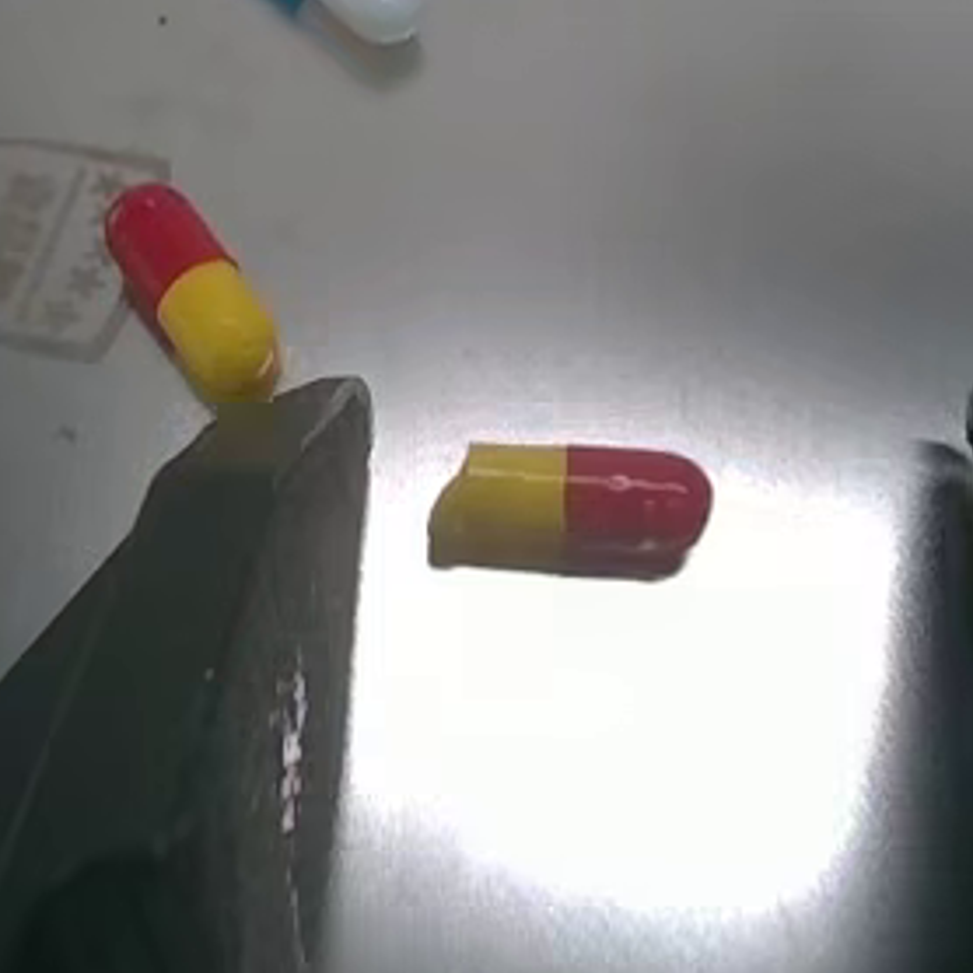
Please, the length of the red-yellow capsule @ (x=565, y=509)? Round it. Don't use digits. Two centimetres
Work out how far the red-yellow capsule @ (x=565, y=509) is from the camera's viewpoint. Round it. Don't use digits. Ten centimetres
